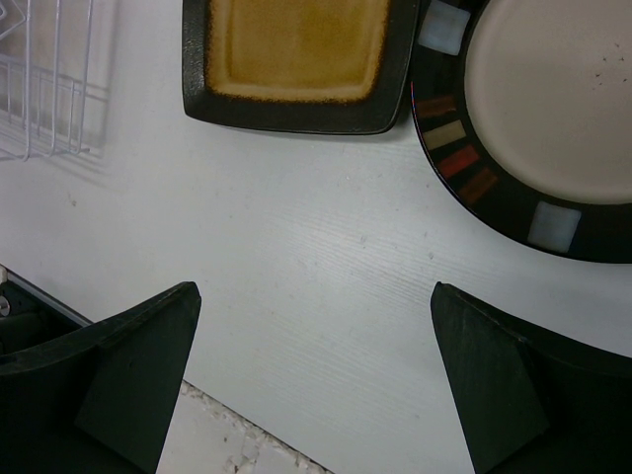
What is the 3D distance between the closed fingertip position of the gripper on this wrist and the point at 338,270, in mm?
171

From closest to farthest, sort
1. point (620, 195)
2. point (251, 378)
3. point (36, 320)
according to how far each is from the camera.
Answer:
point (620, 195) → point (251, 378) → point (36, 320)

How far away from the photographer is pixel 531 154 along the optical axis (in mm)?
239

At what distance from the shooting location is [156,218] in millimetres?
402

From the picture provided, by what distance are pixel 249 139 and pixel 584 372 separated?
1.021ft

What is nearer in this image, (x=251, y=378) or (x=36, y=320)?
(x=251, y=378)

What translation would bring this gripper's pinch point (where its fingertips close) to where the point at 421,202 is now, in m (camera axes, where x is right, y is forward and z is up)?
(0.078, 0.132, 0.044)

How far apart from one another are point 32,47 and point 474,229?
52.5 centimetres

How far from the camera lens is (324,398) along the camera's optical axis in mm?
342

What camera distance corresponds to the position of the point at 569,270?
0.246 meters

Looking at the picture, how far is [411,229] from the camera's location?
287 mm

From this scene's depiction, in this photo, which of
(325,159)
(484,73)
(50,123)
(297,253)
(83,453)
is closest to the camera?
(83,453)

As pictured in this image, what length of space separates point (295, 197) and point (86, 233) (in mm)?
287

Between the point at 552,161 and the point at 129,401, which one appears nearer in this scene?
the point at 129,401

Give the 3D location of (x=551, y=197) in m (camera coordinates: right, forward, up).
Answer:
(0.145, 0.234, 0.023)

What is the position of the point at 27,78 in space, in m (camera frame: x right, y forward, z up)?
(-0.338, 0.455, 0.186)

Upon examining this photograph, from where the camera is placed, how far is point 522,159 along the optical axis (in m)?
0.241

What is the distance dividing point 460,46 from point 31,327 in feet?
1.845

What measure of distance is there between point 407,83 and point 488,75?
0.164ft

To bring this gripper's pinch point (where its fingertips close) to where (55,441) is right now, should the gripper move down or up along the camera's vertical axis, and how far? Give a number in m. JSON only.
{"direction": "down", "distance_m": 0.017}

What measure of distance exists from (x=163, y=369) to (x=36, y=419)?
2.04 inches

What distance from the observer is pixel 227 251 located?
0.367 metres

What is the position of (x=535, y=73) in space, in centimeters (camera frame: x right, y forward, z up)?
(13.5, 23.3, 9.8)

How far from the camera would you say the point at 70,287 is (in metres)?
0.486

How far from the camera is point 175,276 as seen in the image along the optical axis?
1.320 ft

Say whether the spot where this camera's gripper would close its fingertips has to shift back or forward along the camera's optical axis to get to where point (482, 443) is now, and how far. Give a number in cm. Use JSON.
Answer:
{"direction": "back", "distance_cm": 4.6}

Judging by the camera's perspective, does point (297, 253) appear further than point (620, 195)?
Yes
